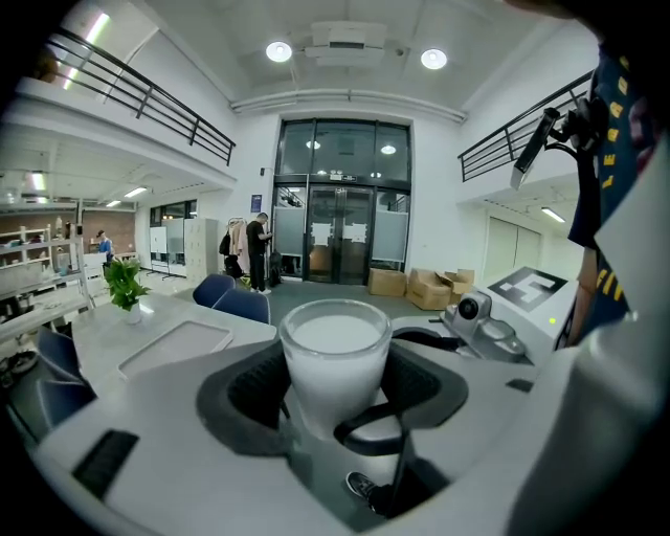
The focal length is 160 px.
What distance separates the point at (266, 353) from the camera? About 0.082 m from the camera.
Can you tell if the point at (200, 284) is closer to the camera than the point at (404, 391)? Reply YES or NO. NO.
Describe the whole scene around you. A pale, translucent cup is held between dark gripper fingers in the foreground, with a light-coloured table, a potted plant and dark blue chairs to the left. Behind is a tall white room with glass doors, cardboard boxes, a clothes rack and a person in dark clothing standing near the entrance. Railings run along the upper level on both sides, and part of another person is visible at the right edge.
From this vantage point, how far off is the point at (316, 131)? It's 3.497 m away.
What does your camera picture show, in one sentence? It shows a wide fisheye view of a gripper holding a whitish cup in a large white room with tables, chairs and tall glass doors.
distance camera the cup located at (335, 361) 0.067 m from the camera.
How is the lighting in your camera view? Bright indoor lighting, with dark corners.
